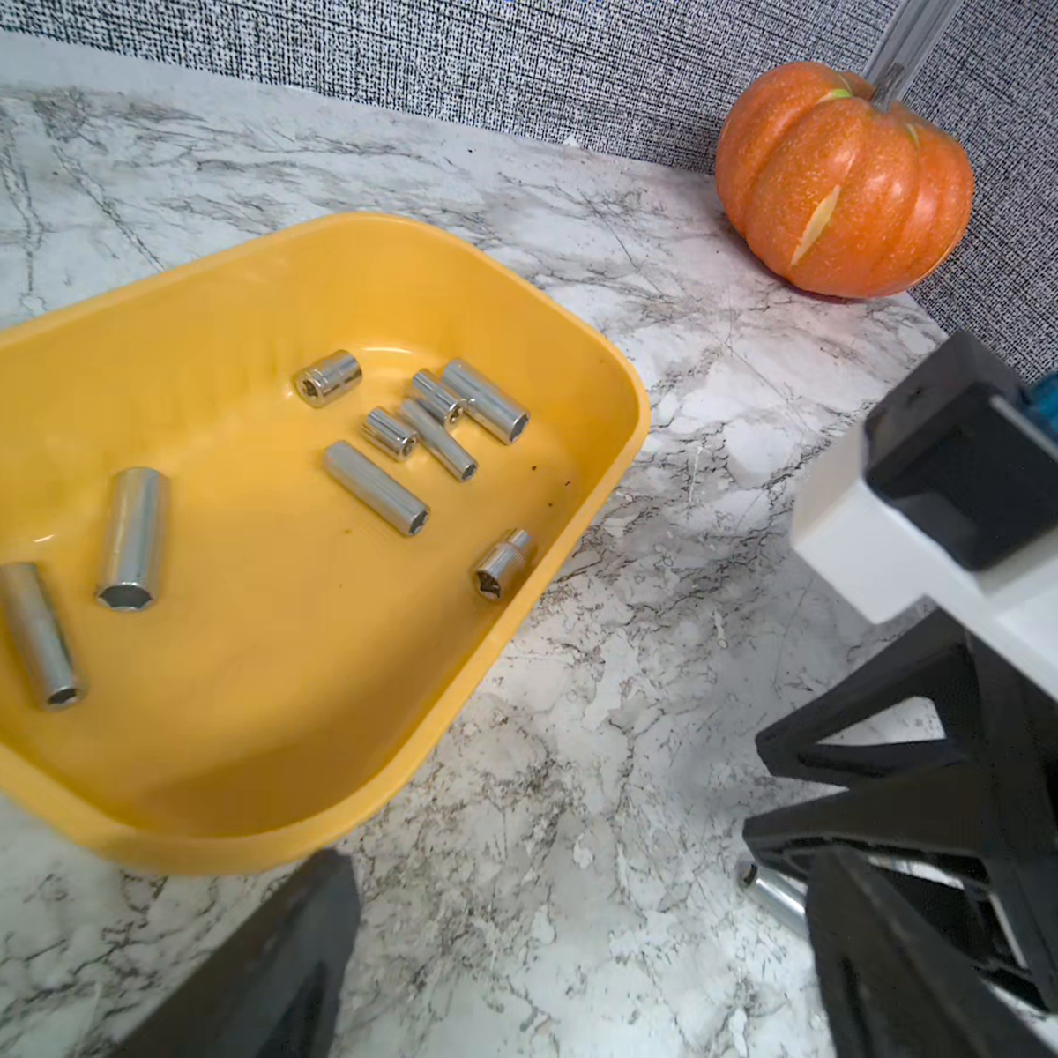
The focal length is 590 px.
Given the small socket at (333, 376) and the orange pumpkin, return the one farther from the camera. the orange pumpkin
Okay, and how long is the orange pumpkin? 20 cm
